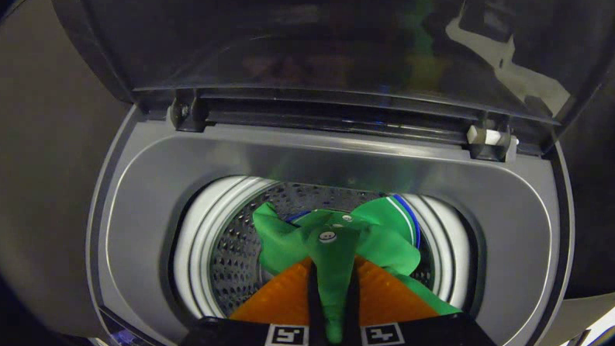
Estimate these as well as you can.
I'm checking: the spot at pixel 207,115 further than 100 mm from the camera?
Yes.
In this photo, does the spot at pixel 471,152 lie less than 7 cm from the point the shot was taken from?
No.
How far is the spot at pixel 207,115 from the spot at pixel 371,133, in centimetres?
12.1 cm.
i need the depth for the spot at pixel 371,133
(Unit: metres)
0.160 m.
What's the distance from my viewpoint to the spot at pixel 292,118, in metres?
0.168 m.
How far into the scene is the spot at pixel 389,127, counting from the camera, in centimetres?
15.9 cm.
